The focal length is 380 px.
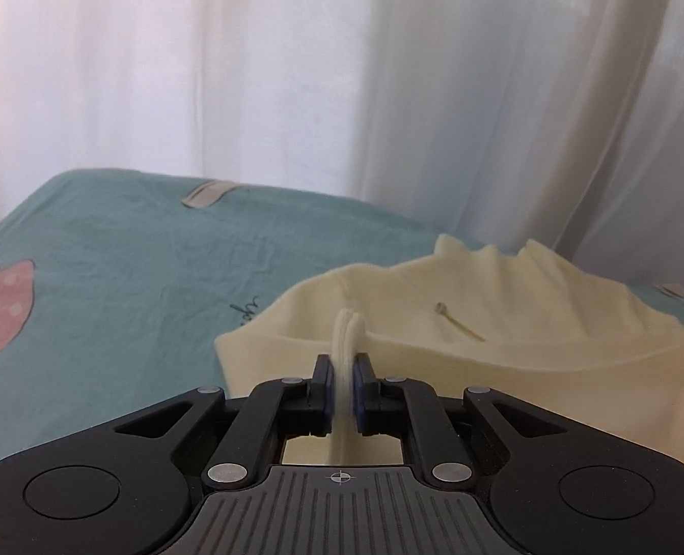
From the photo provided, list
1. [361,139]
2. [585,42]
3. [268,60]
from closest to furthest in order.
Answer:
[585,42] < [268,60] < [361,139]

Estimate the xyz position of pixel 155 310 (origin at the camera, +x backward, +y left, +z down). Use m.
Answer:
(-0.266, 0.142, 0.025)

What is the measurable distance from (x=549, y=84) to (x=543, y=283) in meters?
0.197

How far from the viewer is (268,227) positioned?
0.350 meters

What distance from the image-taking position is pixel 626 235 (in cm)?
42.3

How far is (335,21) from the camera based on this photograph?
0.319 metres

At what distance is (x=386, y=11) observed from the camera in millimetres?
303

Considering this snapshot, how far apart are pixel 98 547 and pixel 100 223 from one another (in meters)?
0.376

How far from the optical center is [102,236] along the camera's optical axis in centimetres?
31.9

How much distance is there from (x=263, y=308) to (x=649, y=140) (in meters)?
0.486

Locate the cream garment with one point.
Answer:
[516, 372]

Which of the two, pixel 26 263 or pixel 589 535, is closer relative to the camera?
pixel 589 535

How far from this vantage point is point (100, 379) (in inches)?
8.47

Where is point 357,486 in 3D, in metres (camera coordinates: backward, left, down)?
(-0.058, -0.003, 0.036)

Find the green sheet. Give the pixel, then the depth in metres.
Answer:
(99, 260), 0.295 metres

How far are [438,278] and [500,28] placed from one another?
0.242 m

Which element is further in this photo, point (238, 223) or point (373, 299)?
point (238, 223)

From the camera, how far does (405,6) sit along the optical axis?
0.287 meters

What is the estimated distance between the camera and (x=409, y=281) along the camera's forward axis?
297mm
